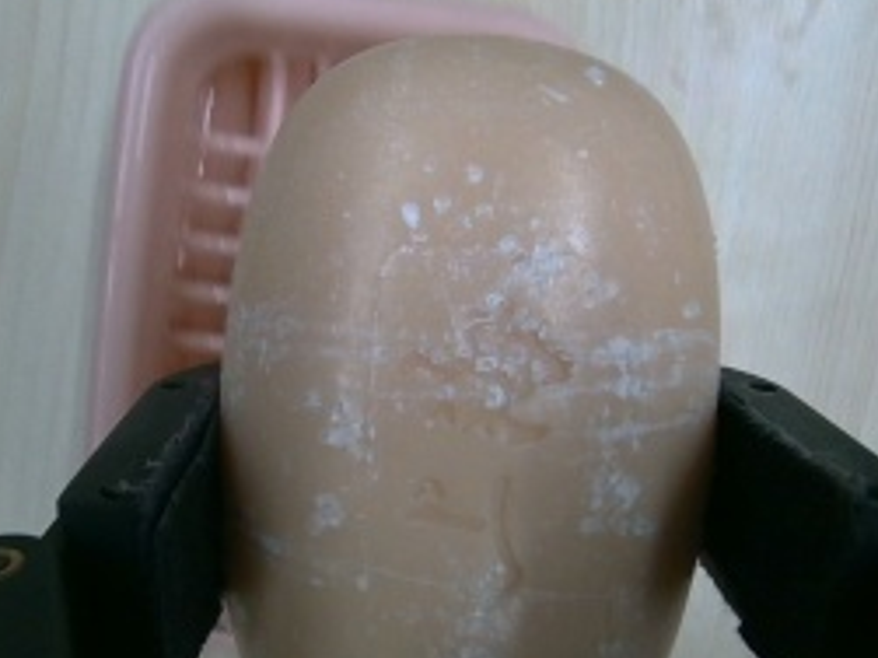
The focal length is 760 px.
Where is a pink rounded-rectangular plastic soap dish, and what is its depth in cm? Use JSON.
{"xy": [239, 40], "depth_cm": 14.4}
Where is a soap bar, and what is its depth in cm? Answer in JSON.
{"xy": [470, 355], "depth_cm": 7.2}
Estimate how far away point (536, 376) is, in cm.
7.2
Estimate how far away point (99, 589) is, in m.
0.068
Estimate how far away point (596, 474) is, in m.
0.075
